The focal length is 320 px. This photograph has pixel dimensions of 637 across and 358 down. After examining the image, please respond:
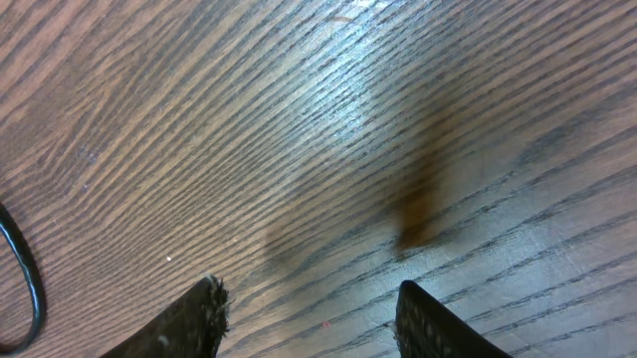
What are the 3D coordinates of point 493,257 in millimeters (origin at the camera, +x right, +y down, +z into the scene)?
(58, 26, 106)

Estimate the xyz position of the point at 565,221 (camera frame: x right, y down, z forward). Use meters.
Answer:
(0.076, 0.013, 0.097)

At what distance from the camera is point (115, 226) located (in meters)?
0.145

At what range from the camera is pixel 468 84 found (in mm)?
94

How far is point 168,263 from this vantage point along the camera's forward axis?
5.61 inches

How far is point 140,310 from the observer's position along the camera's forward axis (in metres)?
0.156

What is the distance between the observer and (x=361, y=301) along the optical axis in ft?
0.404

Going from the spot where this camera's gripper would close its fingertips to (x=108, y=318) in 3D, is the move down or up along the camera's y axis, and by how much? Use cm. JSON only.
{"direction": "down", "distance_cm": 3.8}

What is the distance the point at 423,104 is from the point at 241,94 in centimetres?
6.1

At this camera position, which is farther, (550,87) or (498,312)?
(498,312)

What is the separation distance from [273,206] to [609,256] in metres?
0.108

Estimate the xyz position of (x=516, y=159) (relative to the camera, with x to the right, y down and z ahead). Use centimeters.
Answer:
(6.0, -0.5, 9.6)

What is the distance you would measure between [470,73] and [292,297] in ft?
0.338

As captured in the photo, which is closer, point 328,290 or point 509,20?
point 509,20

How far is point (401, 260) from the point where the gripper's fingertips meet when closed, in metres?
0.037

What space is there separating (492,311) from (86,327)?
0.196 meters

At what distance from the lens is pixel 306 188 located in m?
0.116

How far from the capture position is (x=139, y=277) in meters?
0.150

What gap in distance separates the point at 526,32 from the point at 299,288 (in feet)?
0.372

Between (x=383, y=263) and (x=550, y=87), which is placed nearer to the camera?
(x=550, y=87)

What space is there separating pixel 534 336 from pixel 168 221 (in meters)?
0.144

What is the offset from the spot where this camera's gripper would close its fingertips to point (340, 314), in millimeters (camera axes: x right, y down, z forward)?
(10, 19, 32)

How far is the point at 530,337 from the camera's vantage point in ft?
0.360

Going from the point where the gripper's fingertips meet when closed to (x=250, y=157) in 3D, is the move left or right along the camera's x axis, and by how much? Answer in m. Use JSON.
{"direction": "left", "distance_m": 0.024}

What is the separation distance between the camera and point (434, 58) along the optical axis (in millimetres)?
94
